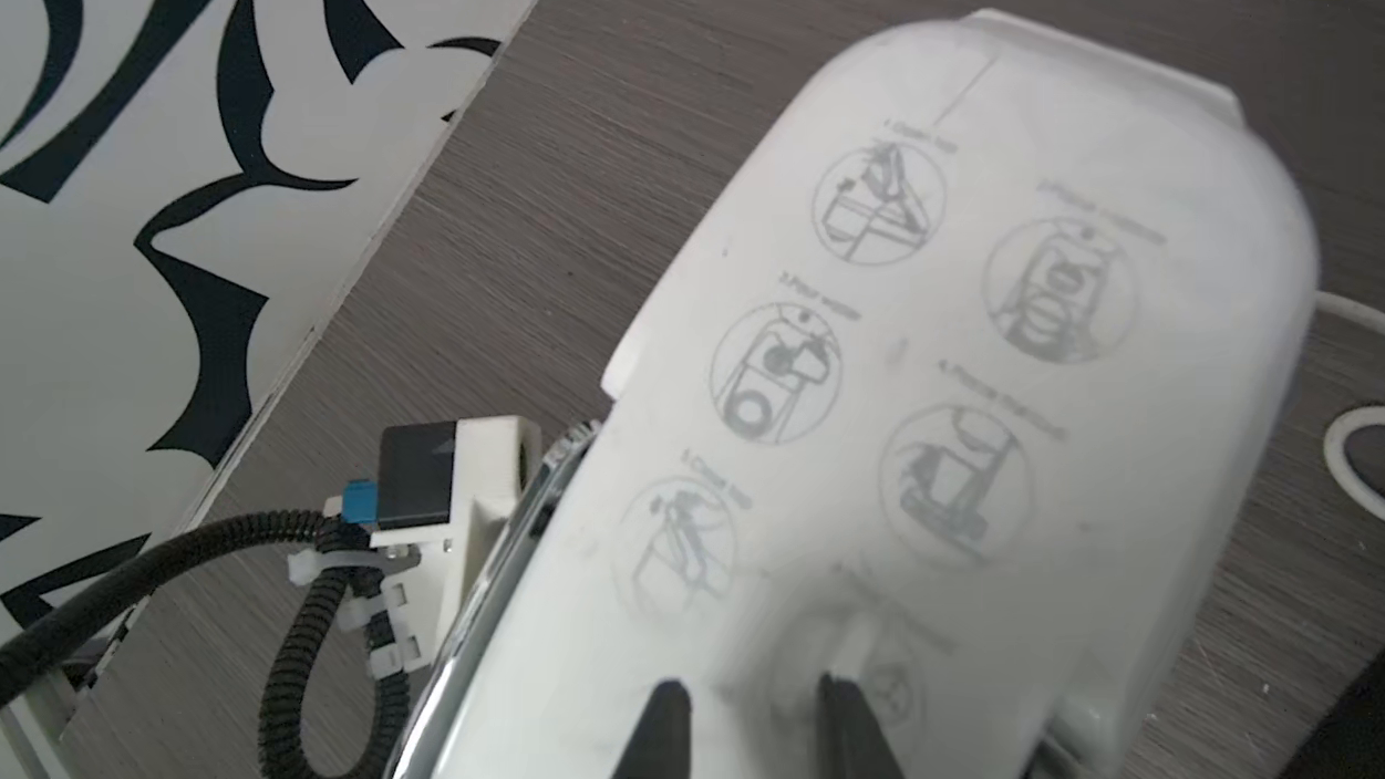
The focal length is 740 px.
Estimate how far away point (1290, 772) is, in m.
0.264
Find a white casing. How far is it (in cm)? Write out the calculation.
Pixel: (986, 323)
Edge pixels: (611, 413), (1162, 677)
Size in the image = sqrt((1162 - 611)**2 + (677 - 413)**2) = 611 px
Physical size ~ 9.0 cm
Distance from the camera = focal length * physical size / size in the image = 740 * 9.0 / 611 = 10.9 cm
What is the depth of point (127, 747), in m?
0.427
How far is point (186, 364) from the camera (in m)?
0.486
